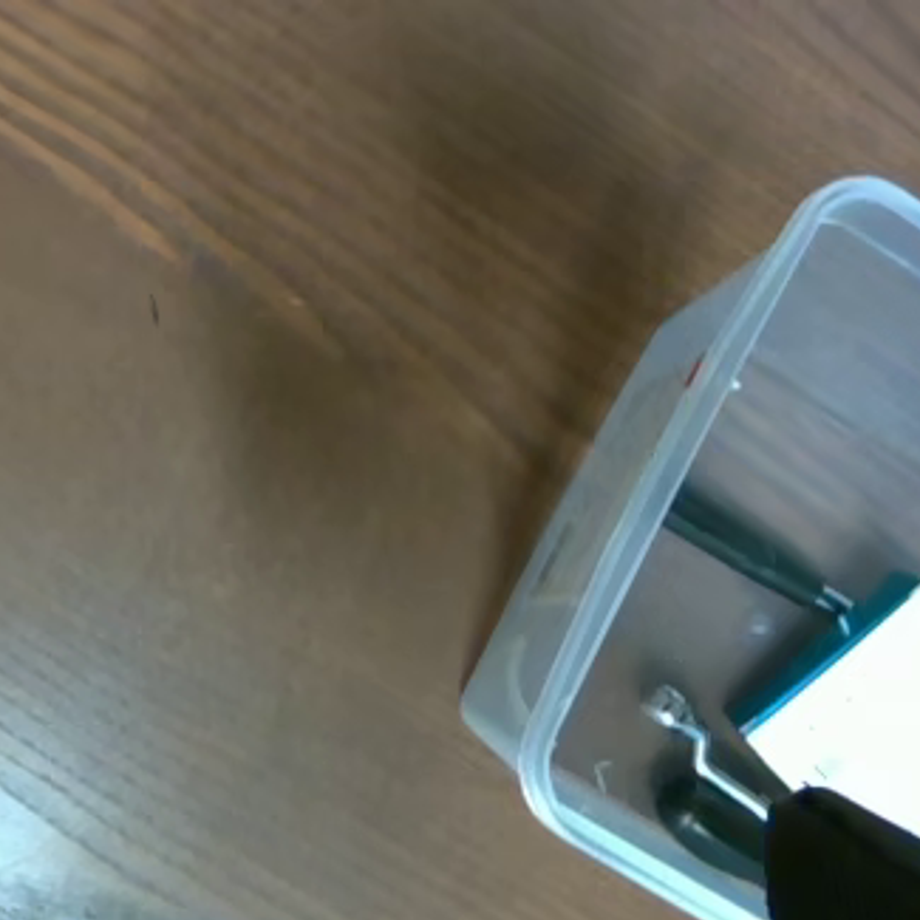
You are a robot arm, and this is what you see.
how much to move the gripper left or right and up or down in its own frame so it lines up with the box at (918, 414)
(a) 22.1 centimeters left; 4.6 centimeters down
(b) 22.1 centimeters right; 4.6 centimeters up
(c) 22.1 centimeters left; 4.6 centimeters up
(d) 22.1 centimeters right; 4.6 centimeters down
(d)

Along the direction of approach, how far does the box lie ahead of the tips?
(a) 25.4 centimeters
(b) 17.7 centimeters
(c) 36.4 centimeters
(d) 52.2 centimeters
(a)

